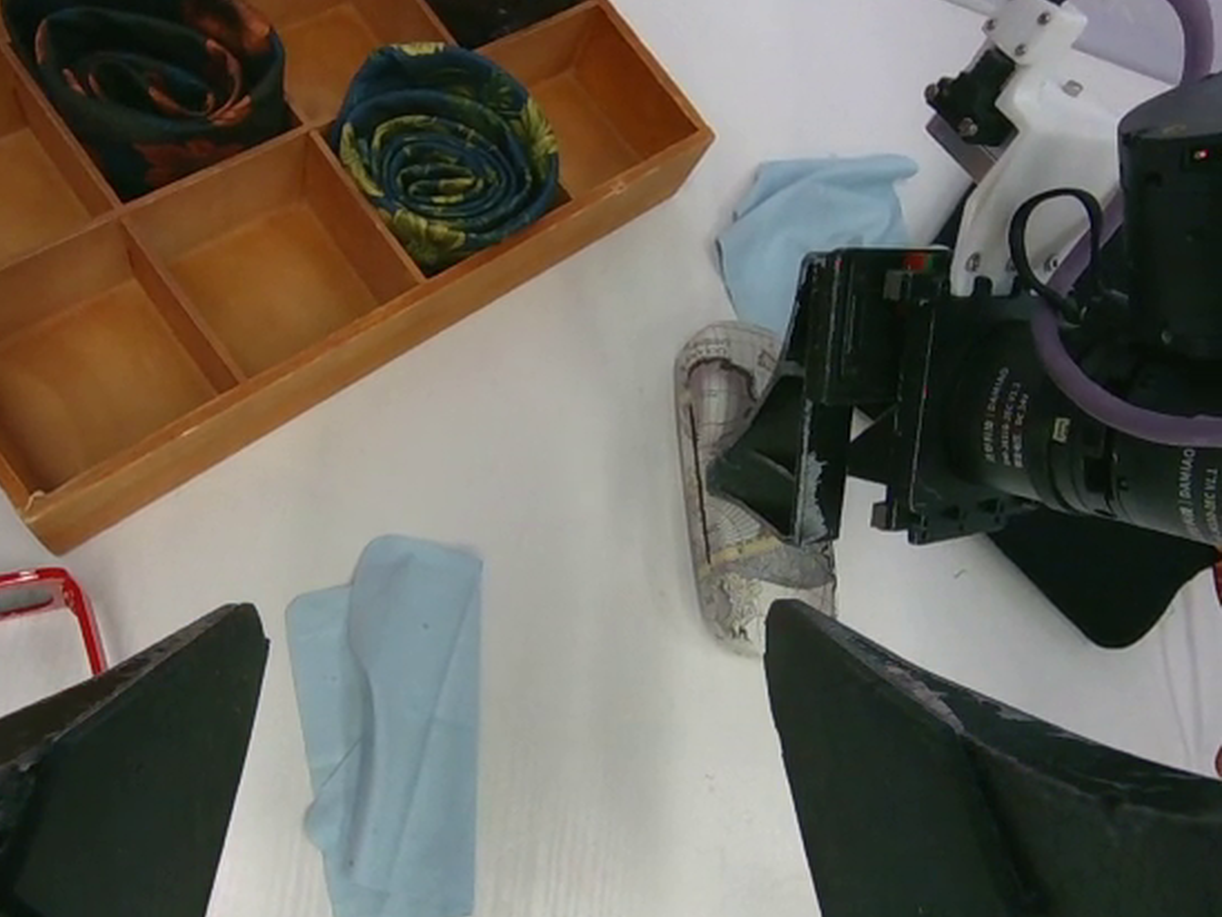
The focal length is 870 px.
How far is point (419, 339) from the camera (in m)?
0.387
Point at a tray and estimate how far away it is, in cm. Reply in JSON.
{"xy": [105, 341], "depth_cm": 35.3}
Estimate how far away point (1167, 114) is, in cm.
18.7
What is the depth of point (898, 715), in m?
0.096
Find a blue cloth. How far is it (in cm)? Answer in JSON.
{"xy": [383, 648], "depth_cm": 35.1}
